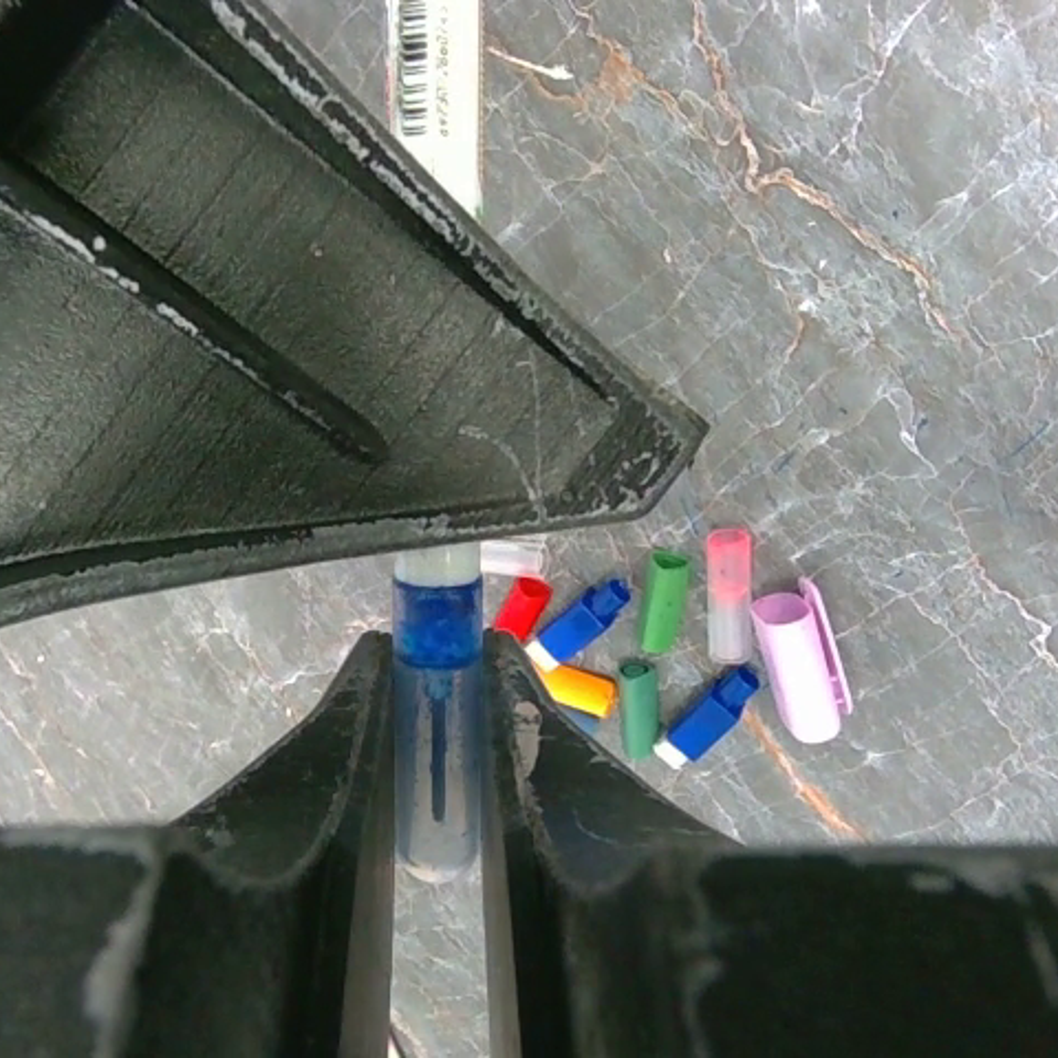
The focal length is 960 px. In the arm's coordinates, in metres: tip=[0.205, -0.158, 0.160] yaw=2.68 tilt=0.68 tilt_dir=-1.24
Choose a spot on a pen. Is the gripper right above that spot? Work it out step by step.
Pen: pixel (439, 728)
Going straight down, the gripper lands at: (707, 405)
Gap right in the picture ≈ 0.014 m (measured in the arm's xy plane; from this camera angle, the point appears left of the landing spot)
Gap up in the picture ≈ 0.006 m (measured in the arm's xy plane; from this camera angle, the point appears below the landing spot)
Picture right, in the arm's axes = (cos(yaw), sin(yaw)) = (cos(2.68), sin(2.68)) = (-0.895, 0.445)
Picture up, in the arm's axes = (-sin(yaw), cos(yaw)) = (-0.445, -0.895)
Move = gap right × picture right + gap up × picture up = 0.014 × (-0.895, 0.445) + 0.006 × (-0.445, -0.895) = (-0.015, 0.001) m
Goal = tip + move = (0.205, -0.158) + (-0.015, 0.001) = (0.190, -0.157) m
Distance to move = √((-0.015)² + 0.001²) = 0.015 m
Lined up (within 0.02 m)? 0.015 < 0.02, so yes
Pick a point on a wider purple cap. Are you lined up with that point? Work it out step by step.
Wider purple cap: pixel (792, 662)
Going straight down, the gripper lands at: (707, 405)
Gap right in the picture ≈ 0.036 m
Gap up in the picture ≈ -0.063 m
Picture right, in the arm's axes = (cos(yaw), sin(yaw)) = (cos(2.68), sin(2.68)) = (-0.895, 0.445)
Picture up, in the arm's axes = (-sin(yaw), cos(yaw)) = (-0.445, -0.895)
Move = gap right × picture right + gap up × picture up = 0.036 × (-0.895, 0.445) + (-0.063) × (-0.445, -0.895) = (-0.004, 0.072) m
Goal = tip + move = (0.205, -0.158) + (-0.004, 0.072) = (0.201, -0.086) m
Distance to move = √((-0.004)² + 0.072²) = 0.072 m
Lined up (within 0.02 m)? 0.072 ≥ 0.02, so no
